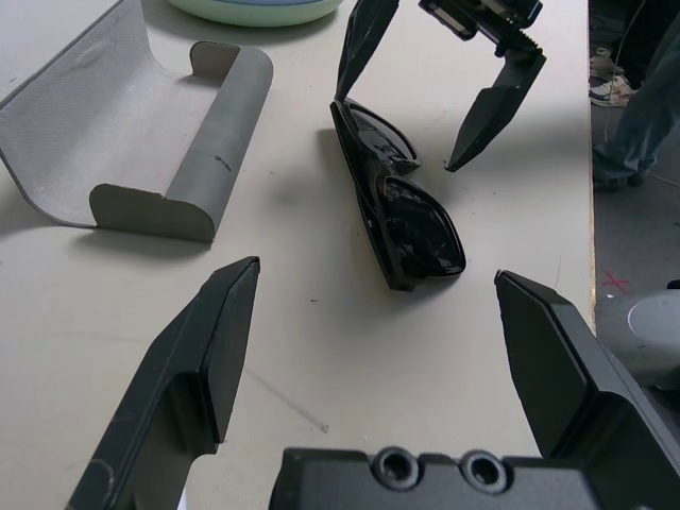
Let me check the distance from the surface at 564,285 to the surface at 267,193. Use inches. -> Roughly 7.0 inches.
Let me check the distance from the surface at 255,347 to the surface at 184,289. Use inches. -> Roughly 1.8 inches.
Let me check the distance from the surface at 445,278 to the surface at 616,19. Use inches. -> Roughly 115.5 inches.
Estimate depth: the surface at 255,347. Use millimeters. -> The depth is 188 millimeters.
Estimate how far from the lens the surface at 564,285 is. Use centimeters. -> I'd estimate 23.6 centimeters.
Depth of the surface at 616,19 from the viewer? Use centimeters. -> 234.9 centimeters, roughly.
